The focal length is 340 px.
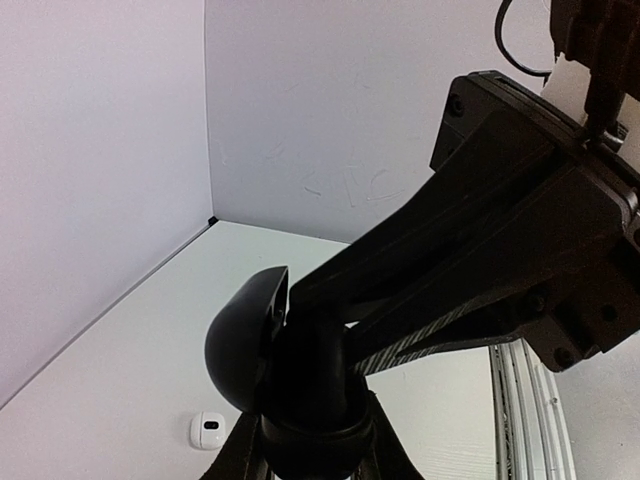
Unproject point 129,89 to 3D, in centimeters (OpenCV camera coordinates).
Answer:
(-36.1, -28.9, 57.4)

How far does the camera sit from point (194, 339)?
540 millimetres

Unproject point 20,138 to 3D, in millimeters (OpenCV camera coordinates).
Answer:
(-437, -144, 370)

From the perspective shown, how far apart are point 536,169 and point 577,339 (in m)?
0.060

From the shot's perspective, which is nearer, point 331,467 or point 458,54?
point 331,467

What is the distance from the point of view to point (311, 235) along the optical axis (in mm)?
931

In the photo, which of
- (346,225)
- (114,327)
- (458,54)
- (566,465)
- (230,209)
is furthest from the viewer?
(230,209)

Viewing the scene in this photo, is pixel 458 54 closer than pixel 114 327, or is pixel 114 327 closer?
pixel 114 327

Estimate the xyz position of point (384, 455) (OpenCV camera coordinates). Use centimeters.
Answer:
(1.6, 4.9, 6.3)

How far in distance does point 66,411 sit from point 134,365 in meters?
0.140

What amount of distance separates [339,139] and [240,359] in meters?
0.778

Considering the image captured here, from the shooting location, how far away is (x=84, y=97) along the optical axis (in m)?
0.474

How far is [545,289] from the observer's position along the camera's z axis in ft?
0.282

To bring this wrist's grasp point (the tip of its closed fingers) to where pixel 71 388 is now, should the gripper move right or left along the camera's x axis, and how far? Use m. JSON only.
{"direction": "left", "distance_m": 0.376}

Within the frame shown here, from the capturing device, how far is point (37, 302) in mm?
442

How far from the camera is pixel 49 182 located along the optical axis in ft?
1.453

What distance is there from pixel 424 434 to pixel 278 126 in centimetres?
72.9

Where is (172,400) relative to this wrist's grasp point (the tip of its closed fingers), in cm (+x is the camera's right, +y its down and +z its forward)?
(-19.9, 18.8, 33.2)

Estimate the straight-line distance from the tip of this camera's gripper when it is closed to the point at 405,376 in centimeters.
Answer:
44.7

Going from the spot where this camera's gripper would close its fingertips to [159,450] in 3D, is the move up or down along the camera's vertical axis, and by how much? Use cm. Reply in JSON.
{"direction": "down", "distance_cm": 22.7}

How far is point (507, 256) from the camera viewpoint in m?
0.064

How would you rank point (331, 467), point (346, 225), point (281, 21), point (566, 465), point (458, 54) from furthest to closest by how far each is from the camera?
point (346, 225)
point (281, 21)
point (458, 54)
point (566, 465)
point (331, 467)

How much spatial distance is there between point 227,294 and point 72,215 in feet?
1.107

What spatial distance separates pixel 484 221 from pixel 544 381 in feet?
1.795

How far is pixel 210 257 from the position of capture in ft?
2.563

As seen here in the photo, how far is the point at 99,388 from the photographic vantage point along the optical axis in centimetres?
42.0

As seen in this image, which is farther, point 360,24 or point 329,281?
point 360,24
